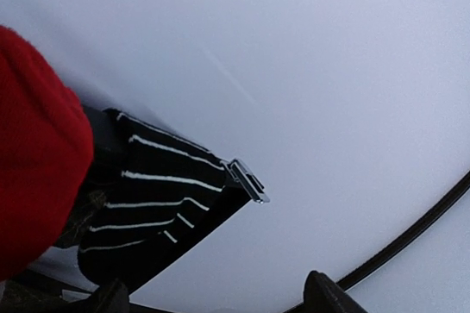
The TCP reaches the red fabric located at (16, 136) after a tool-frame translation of 4.3 cm left, 6.5 cm up and 1.4 cm back.
